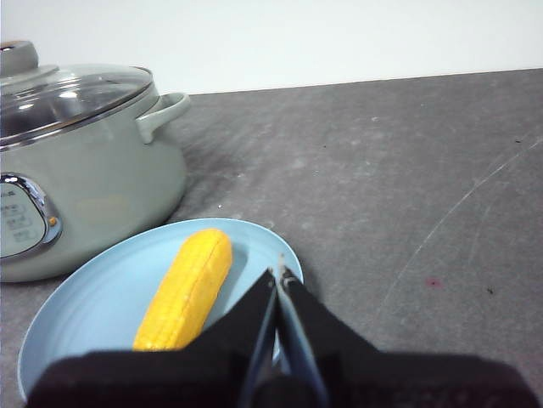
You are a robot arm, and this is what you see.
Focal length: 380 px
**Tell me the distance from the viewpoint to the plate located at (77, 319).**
About 30.1 cm.

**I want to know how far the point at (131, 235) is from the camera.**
About 36.1 cm.

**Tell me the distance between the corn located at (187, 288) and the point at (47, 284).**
About 18.0 cm.

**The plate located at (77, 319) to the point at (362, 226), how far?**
About 25.2 cm.

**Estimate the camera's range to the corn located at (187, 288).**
About 26.6 cm.

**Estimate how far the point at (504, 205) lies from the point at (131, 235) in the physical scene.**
About 34.4 cm.

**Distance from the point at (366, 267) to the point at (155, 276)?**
About 18.1 cm.

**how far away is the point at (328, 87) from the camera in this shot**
About 74.8 cm.

